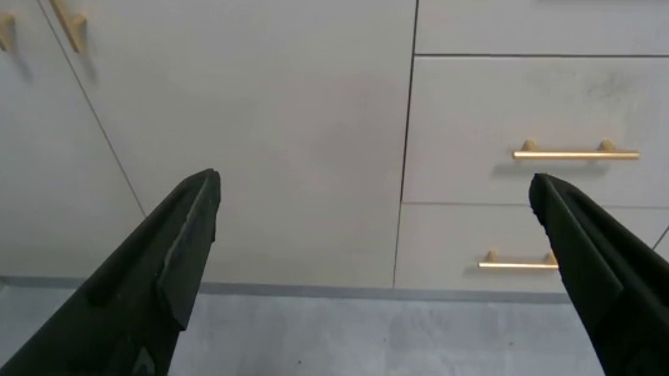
- distance between the surface at 326,235 and the surface at 382,127: 0.20 m
- measured depth of the surface at 304,350: 0.72 m
- deeper object, the surface at 326,235 vs the surface at 89,53: the surface at 326,235
- front-most of the surface at 239,198, the surface at 88,50: the surface at 88,50
- the surface at 122,123 distance from the surface at 239,198: 0.17 m
- the surface at 382,127 z distance from camera: 0.47 m
- measured depth of the surface at 122,123: 0.50 m
- point-to-point distance the surface at 89,53–the surface at 304,350: 0.55 m
